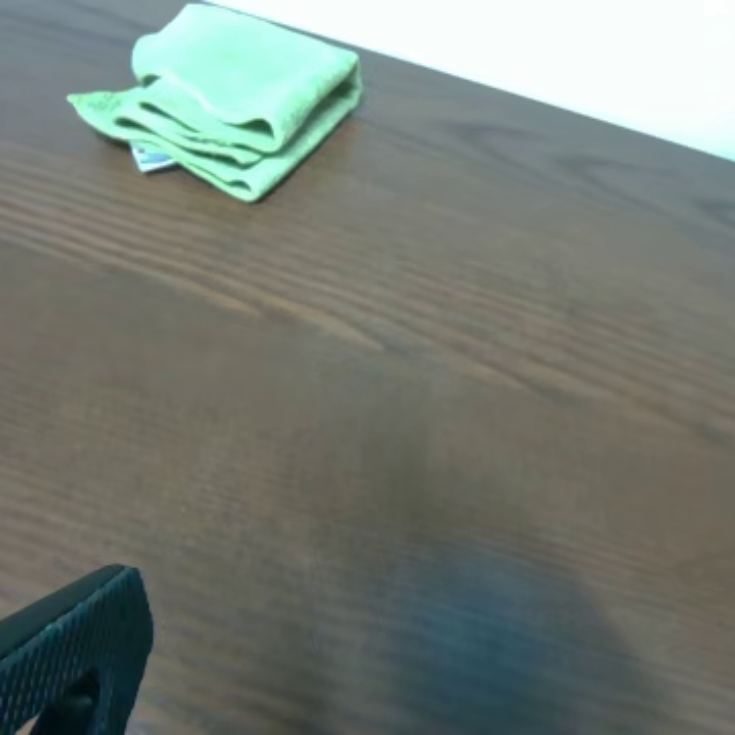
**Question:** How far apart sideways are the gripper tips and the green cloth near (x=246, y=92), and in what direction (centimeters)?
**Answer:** left by 12 centimetres

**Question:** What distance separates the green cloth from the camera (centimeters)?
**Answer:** 39 centimetres

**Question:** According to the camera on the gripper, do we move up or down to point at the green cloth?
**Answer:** up

